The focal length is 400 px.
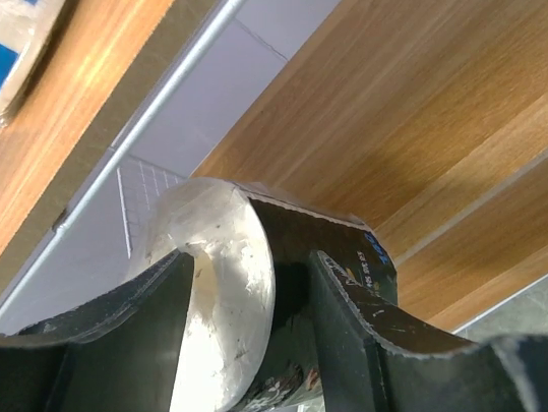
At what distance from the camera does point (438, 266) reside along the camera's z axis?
43.4cm

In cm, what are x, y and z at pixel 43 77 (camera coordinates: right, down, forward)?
(-9.9, -5.5, 16.7)

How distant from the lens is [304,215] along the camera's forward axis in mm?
155

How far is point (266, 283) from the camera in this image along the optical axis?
0.414 feet

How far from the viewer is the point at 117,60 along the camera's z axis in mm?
106

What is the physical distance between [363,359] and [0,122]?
0.664 feet

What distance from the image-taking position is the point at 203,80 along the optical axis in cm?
44.9

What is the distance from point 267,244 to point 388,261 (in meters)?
0.078

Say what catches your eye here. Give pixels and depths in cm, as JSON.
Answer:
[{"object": "black roll", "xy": [222, 299], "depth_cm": 13.4}]

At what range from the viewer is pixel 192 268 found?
146 mm

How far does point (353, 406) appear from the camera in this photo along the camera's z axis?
0.077 meters

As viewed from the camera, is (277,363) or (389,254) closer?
(277,363)

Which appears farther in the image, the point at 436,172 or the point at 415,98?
the point at 415,98

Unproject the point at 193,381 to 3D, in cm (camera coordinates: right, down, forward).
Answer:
(-2.7, 6.0, 13.4)

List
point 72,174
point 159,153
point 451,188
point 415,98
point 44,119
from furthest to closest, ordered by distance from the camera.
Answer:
1. point 159,153
2. point 415,98
3. point 451,188
4. point 44,119
5. point 72,174

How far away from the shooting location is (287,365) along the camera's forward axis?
0.131 meters

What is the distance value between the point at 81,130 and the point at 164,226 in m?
0.058

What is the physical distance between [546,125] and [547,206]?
246 mm
